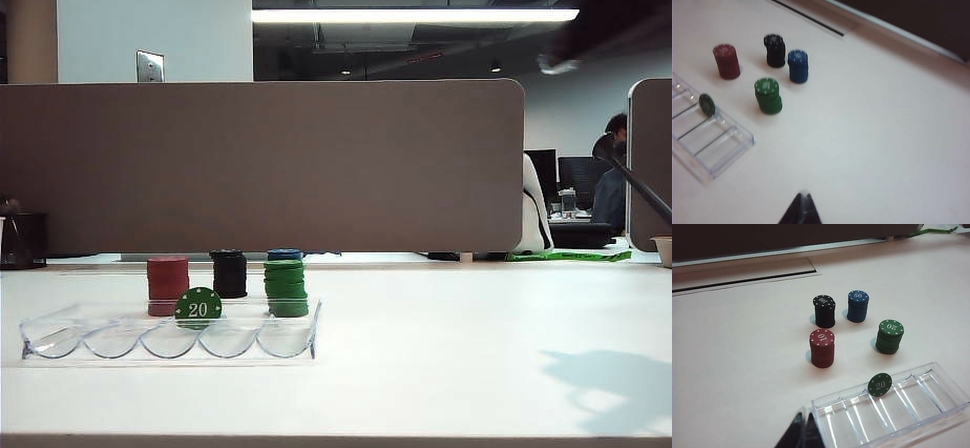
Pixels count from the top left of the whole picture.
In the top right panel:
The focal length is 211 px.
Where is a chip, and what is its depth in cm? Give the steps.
Location: (707, 104)
Opposite edges: (701, 94), (712, 115)
Span in pixels = √((712 - 701)² + (115 - 94)²) = 24 px
True span ≈ 3.9 cm
Depth = focal length · true span / span in pixels = 211 · 3.9 / 24 = 34.3 cm
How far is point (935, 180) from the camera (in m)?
0.342
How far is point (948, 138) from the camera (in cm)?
40.0
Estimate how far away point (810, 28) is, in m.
0.585
